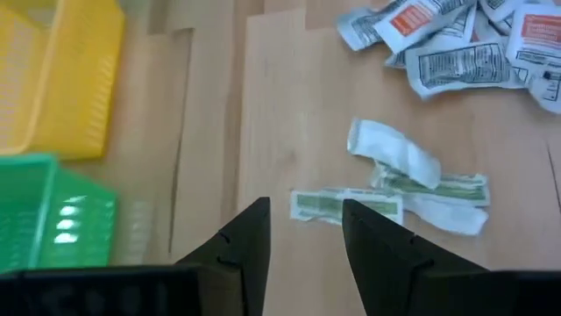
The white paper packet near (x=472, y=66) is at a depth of 15.2 cm.
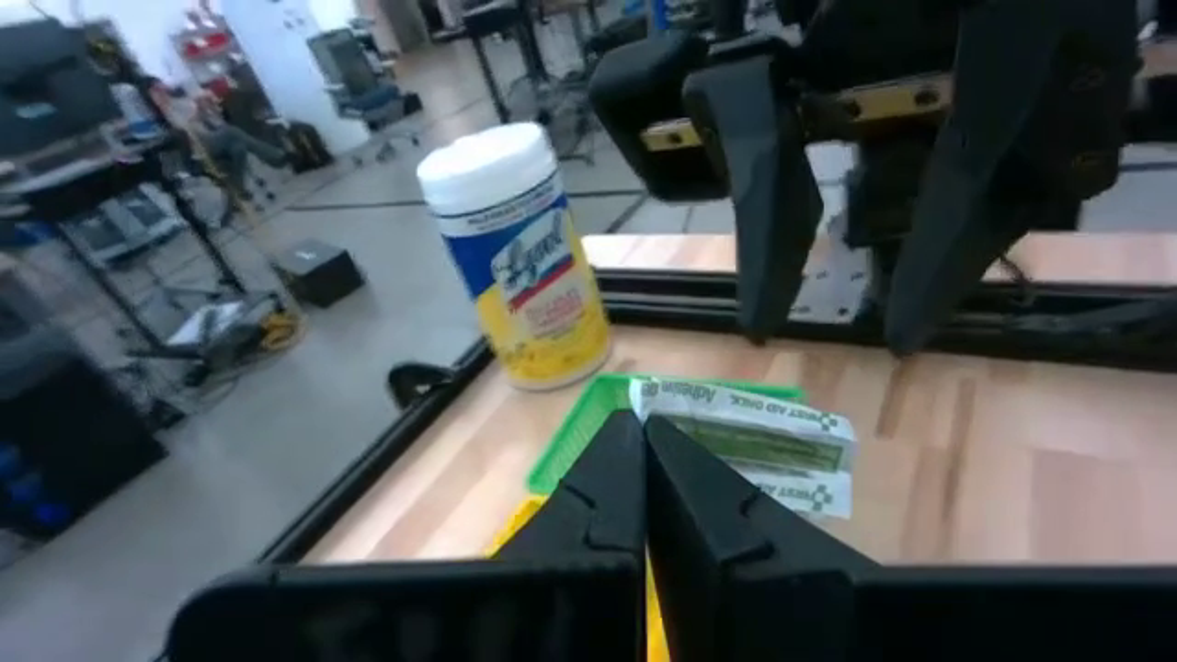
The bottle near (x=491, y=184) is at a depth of 43.5 cm.
